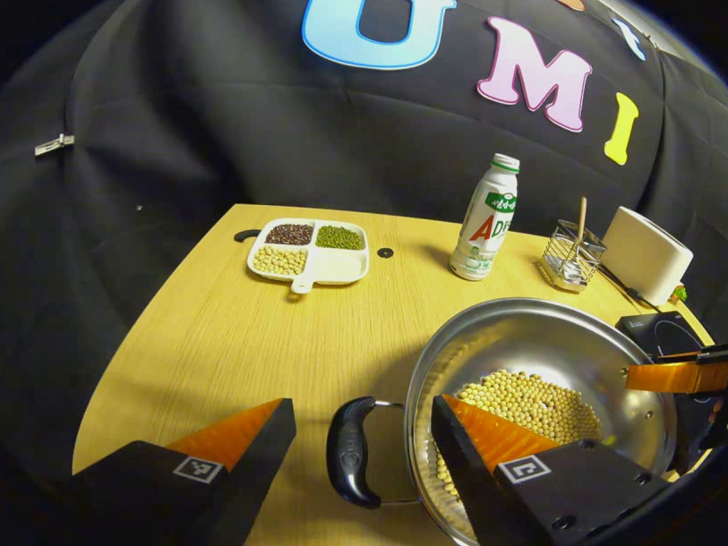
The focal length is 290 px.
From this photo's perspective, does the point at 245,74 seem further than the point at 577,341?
Yes

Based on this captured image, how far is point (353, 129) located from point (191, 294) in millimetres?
455

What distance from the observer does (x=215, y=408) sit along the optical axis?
18.2cm

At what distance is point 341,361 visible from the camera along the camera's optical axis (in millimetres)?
250

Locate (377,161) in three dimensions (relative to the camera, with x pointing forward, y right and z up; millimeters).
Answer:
(560, 28, 266)

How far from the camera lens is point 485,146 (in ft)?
1.833

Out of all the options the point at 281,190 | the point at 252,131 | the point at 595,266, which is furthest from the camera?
the point at 281,190

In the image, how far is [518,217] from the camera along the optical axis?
667mm

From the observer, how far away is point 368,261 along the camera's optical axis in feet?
1.221

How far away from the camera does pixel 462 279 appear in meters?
0.402

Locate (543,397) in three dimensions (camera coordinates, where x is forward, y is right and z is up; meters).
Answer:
(0.217, 0.177, -0.140)

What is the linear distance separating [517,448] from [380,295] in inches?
10.59

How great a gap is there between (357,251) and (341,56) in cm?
44.0

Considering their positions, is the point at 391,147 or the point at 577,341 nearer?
the point at 577,341

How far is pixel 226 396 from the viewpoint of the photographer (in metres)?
0.194

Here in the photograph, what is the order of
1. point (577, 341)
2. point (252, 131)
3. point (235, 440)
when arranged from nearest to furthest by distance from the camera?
point (235, 440) → point (577, 341) → point (252, 131)

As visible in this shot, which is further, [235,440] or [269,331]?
[269,331]

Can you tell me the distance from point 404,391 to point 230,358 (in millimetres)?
159

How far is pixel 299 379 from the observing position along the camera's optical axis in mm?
226

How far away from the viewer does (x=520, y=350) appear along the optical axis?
9.77 inches

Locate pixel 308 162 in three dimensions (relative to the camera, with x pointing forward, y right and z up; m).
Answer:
(0.529, -0.111, 0.252)

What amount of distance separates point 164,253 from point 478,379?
0.689 m

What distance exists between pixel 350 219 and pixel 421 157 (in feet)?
0.745
